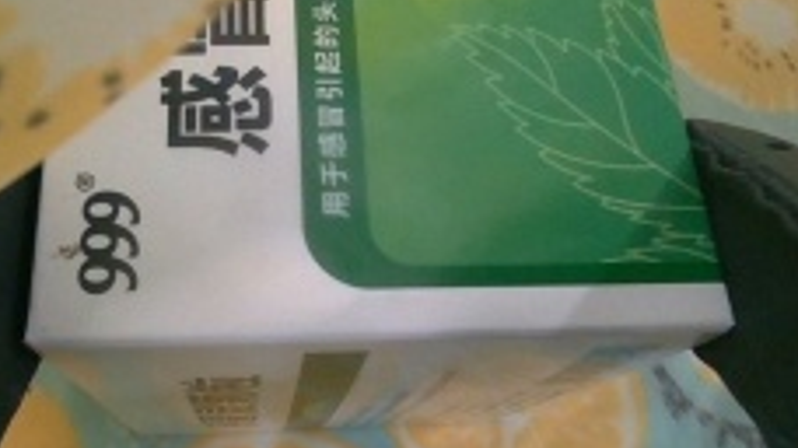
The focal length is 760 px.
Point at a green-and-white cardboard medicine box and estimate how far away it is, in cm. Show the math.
Position in the image: (376, 222)
Edges: (40, 220), (668, 63)
Apparent span = √((668 - 40)² + (220 - 63)²) = 647 px
True span ≈ 6.7 cm
Distance from the camera = focal length · true span / apparent span = 760 · 6.7 / 647 = 7.9 cm
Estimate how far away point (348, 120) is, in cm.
7.6
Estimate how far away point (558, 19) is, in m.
0.082
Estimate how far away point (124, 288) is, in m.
0.070
